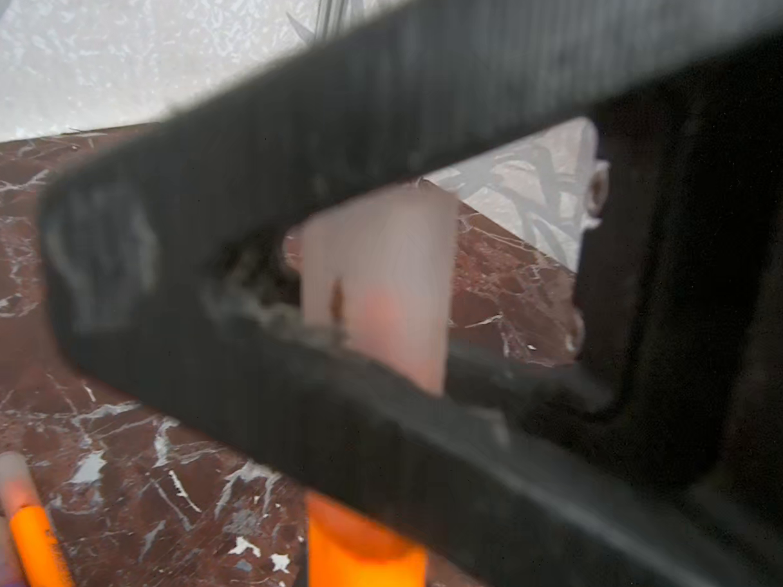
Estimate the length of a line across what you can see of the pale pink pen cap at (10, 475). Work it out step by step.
Actual size: about 3.3 cm
Endpoints: (2, 453), (23, 508)
Apparent size = sqrt((23 - 2)^2 + (508 - 453)^2) = 59 px
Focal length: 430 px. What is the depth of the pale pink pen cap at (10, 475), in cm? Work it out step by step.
Depth = focal length * actual size / apparent size = 430 * 3.3 / 59 = 24.1 cm
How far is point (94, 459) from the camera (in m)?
0.261
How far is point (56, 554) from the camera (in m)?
0.216
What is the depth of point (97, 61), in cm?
51.2
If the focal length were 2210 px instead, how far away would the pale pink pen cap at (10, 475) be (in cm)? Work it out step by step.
Depth = focal length * actual size / apparent size = 2210 * 3.3 / 59 = 123.6 cm
